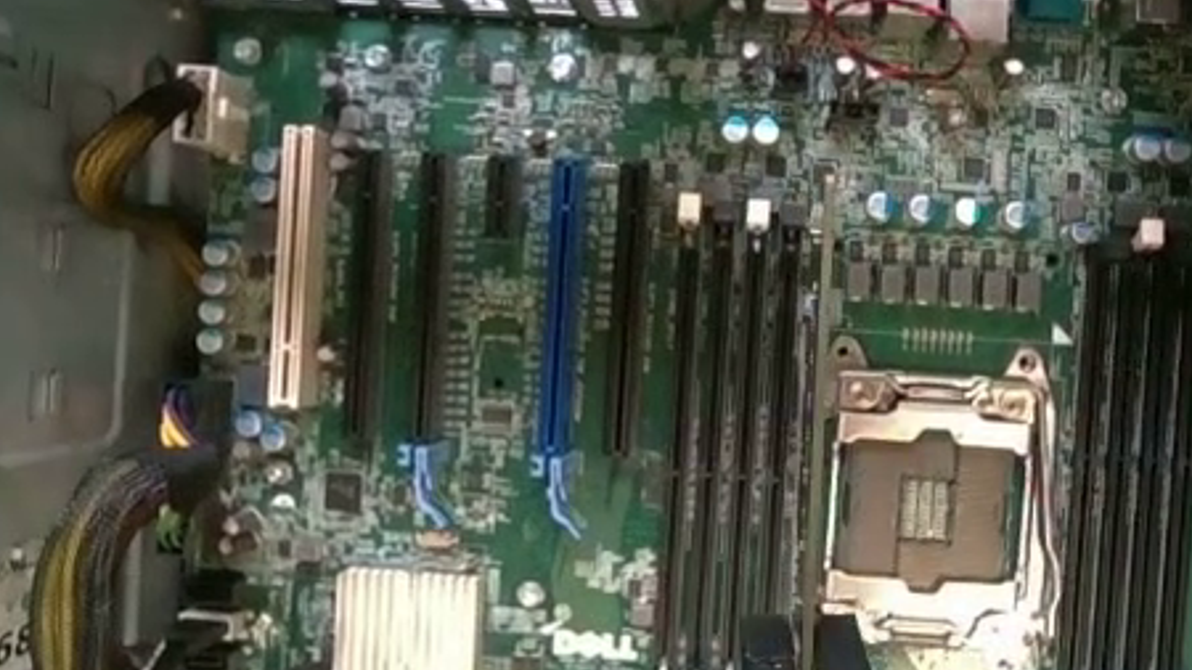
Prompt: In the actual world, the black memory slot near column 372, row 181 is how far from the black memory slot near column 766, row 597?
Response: Around 176 mm

